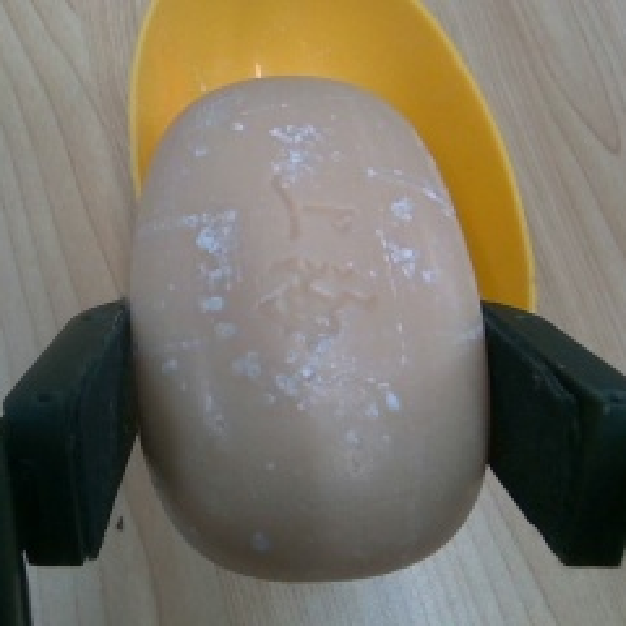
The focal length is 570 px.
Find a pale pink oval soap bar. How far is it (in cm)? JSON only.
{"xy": [306, 306], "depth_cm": 7.5}
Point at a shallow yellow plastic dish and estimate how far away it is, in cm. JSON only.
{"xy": [371, 45], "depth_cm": 13.2}
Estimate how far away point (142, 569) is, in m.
0.149
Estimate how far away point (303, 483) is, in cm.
7.2
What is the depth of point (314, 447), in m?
0.072
